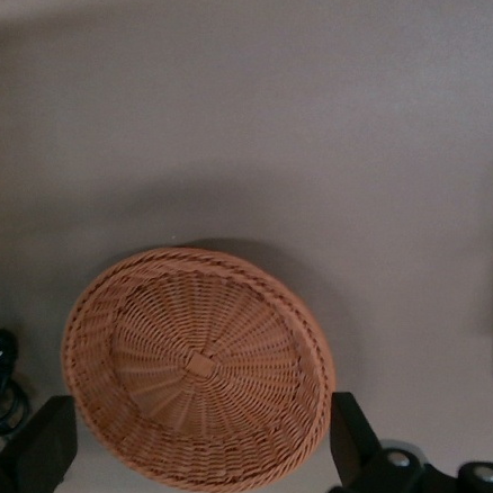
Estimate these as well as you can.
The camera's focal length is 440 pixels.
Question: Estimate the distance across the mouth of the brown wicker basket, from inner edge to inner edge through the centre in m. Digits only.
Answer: 0.273

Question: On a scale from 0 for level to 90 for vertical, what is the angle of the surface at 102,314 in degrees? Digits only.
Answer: 61

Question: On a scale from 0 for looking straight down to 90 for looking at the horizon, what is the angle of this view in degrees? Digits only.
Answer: 19

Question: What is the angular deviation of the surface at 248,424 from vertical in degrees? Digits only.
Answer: 89

